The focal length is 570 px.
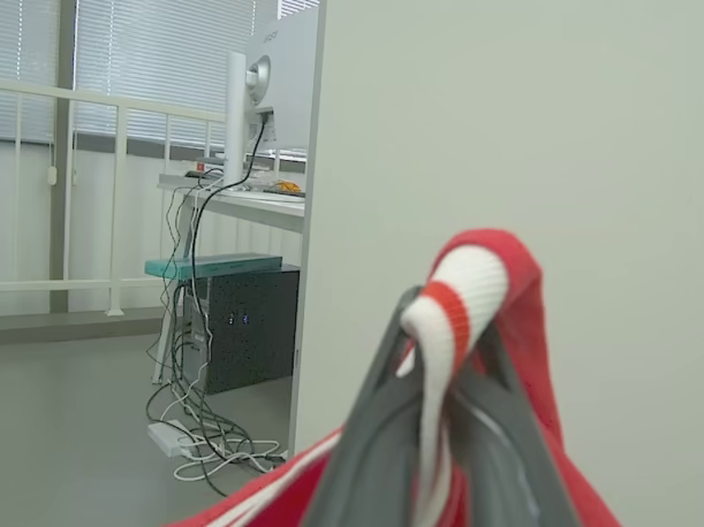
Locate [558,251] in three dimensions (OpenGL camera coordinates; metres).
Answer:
(0.250, 0.016, -0.659)

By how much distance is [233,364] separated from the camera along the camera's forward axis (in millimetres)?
2160

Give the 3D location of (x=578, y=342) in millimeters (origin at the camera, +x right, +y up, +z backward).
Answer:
(267, -93, -635)

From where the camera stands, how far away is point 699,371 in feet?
1.705

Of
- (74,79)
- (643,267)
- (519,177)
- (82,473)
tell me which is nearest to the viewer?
(643,267)

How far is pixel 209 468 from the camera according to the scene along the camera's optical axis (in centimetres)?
169.0

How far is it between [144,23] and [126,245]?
979 mm

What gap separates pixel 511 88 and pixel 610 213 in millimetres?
225

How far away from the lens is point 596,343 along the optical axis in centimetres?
61.6

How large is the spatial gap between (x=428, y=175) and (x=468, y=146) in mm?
88

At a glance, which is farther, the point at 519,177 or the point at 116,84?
the point at 116,84

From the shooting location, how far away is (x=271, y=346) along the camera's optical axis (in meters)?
2.213

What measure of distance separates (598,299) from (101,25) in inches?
101.57

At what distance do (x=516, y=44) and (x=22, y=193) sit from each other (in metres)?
2.437

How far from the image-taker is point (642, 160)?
573mm

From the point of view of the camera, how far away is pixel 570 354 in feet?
2.113

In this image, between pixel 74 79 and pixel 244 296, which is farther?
pixel 74 79

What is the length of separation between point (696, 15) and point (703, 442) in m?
0.436

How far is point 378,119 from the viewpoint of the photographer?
3.103ft

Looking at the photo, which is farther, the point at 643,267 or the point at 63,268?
the point at 63,268

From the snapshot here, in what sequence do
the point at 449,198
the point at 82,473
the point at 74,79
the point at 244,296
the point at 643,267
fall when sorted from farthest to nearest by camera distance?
the point at 74,79, the point at 244,296, the point at 82,473, the point at 449,198, the point at 643,267

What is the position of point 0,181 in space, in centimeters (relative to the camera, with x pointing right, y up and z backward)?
(-141.7, 33.6, -254.0)

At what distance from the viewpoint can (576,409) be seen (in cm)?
63.3
